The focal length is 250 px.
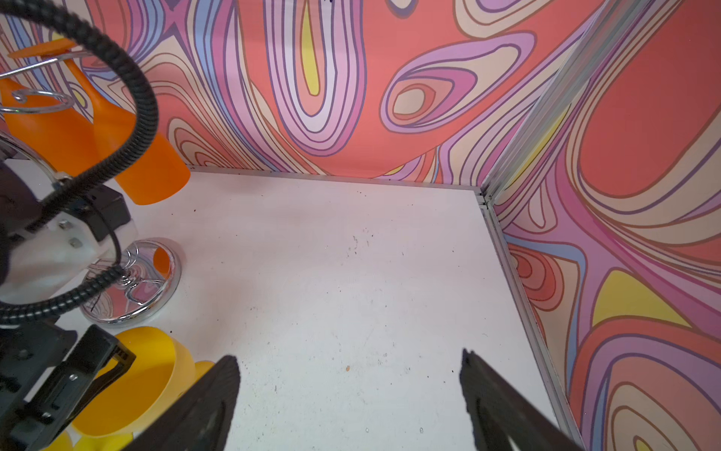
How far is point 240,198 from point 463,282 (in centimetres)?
50.0

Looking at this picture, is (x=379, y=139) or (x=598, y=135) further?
(x=379, y=139)

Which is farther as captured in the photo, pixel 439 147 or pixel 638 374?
pixel 439 147

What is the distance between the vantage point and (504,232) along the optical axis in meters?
0.621

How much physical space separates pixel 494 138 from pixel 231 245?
60.4cm

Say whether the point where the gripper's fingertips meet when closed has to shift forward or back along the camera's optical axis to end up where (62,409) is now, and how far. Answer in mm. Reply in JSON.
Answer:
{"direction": "forward", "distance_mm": 65}

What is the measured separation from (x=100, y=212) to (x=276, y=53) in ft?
1.284

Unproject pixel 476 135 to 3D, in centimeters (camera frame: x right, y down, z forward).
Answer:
(29.2, -18.9, 56.3)

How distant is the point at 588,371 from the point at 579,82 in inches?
17.74

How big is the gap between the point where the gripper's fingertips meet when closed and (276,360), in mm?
352

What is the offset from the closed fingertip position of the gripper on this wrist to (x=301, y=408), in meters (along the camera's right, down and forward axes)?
(-0.063, 0.196, 0.269)

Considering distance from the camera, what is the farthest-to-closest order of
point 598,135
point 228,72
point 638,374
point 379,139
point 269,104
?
point 379,139 > point 269,104 > point 228,72 > point 598,135 > point 638,374

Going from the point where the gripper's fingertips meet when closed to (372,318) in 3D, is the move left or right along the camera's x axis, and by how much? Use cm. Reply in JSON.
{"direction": "right", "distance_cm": 4.7}

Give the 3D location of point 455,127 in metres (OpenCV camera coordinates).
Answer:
(0.240, -0.200, 0.550)

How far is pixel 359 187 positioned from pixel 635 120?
45.9 centimetres

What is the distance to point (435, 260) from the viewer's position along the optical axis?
1.693 feet

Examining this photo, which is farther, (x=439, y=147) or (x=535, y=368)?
(x=439, y=147)

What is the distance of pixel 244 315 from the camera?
0.429 metres

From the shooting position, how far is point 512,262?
1.917 feet

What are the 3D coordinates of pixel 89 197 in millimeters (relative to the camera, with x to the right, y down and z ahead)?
(-197, -21, 194)

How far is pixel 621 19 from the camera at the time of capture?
14.68 inches

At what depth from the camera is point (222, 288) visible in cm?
45.2

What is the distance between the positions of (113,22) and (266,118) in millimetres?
271

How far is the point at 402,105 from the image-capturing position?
518 millimetres

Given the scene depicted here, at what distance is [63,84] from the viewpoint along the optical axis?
50.0 centimetres

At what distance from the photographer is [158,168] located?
0.339 metres

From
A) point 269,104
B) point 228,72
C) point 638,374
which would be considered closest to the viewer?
point 638,374
